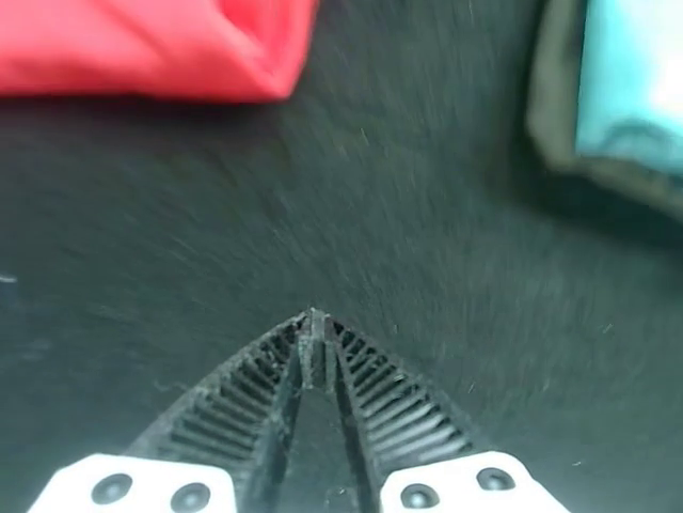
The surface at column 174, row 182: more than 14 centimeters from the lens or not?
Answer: Yes
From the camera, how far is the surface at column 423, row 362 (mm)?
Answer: I'd estimate 213 millimeters.
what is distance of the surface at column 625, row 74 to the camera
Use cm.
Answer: Its depth is about 16.6 centimeters.
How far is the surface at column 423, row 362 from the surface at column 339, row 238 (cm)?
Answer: Approximately 6.6 centimeters.
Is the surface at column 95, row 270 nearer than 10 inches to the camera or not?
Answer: Yes
